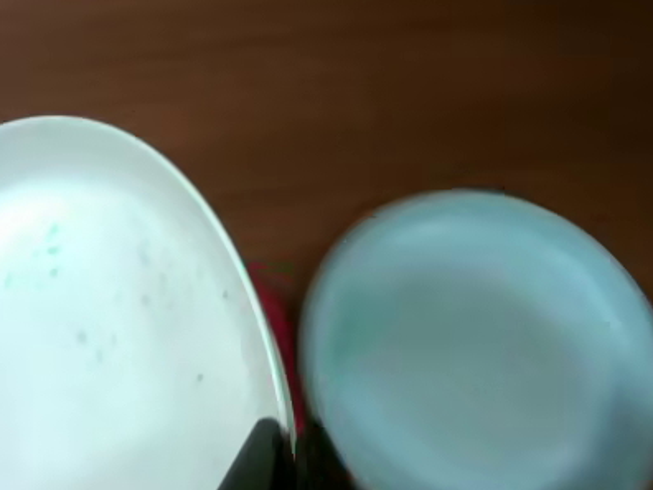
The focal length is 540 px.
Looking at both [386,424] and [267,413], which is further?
[386,424]

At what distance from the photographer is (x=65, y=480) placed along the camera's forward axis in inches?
4.27

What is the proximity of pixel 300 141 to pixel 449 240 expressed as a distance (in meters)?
0.117

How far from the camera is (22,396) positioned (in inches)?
4.53

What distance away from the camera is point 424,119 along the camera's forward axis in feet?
1.215

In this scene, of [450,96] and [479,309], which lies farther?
[450,96]

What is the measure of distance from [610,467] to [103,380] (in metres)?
0.279

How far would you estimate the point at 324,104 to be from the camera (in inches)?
14.62

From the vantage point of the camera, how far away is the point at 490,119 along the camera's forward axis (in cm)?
37.3

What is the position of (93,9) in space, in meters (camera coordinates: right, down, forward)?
(-0.179, -0.180, 0.396)

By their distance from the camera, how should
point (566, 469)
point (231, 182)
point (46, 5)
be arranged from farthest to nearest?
point (46, 5) → point (231, 182) → point (566, 469)

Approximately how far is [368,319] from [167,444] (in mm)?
213

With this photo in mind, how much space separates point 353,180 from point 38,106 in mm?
225

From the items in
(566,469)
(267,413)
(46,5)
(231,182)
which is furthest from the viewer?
(46,5)

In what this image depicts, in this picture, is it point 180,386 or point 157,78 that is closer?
point 180,386

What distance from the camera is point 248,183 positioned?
1.129 feet

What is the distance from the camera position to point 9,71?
370 millimetres

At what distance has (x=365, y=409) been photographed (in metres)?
0.291

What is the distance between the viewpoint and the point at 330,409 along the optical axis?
0.289 metres

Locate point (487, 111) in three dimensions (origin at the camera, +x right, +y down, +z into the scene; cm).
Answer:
(11.0, -9.2, 37.6)

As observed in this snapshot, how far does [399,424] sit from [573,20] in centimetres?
32.5

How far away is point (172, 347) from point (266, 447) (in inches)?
1.45

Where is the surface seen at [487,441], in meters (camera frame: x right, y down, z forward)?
(0.085, 0.105, 0.290)
